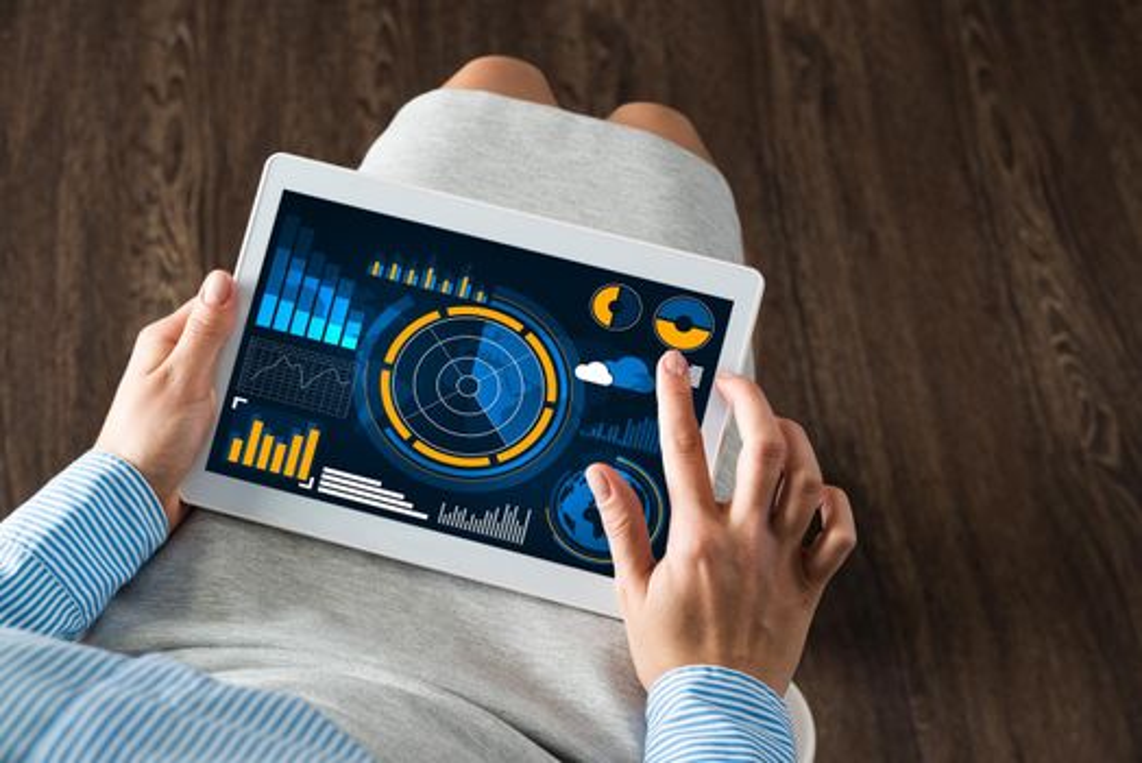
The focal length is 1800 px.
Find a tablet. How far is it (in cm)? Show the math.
Position in the image: (454, 378)
Opposite edges: (223, 360), (724, 404)
Apparent size = sqrt((724 - 223)**2 + (404 - 360)**2) = 503 px
True size ~ 23.5 cm
Distance from the camera = focal length * true size / apparent size = 1800 * 23.5 / 503 = 84.1 cm
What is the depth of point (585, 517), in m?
0.837
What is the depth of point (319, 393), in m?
0.840
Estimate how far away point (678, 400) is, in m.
0.816
